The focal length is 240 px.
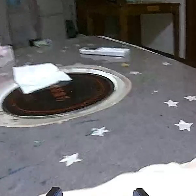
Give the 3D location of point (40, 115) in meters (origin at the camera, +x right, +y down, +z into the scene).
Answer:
(-0.098, 0.028, 0.403)

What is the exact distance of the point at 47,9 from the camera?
4302mm

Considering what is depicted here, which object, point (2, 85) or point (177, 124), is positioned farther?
point (2, 85)

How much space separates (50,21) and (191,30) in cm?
285.8

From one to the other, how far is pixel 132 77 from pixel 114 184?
0.34 metres

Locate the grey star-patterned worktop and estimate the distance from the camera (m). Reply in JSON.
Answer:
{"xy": [129, 133], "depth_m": 0.321}

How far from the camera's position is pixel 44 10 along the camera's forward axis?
427.5cm

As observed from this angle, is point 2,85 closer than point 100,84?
No

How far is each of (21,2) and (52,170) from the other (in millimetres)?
4790

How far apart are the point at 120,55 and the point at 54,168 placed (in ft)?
1.64

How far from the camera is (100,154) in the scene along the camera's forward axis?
0.931 feet

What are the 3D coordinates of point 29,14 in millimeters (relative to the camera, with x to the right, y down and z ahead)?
(-1333, -1698, 4496)

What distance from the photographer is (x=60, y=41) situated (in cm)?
103.7

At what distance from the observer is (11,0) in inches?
168.47

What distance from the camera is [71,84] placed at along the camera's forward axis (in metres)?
0.53

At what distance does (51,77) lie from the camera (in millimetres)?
577

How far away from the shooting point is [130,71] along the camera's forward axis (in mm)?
570

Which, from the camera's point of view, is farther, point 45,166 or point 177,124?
point 177,124
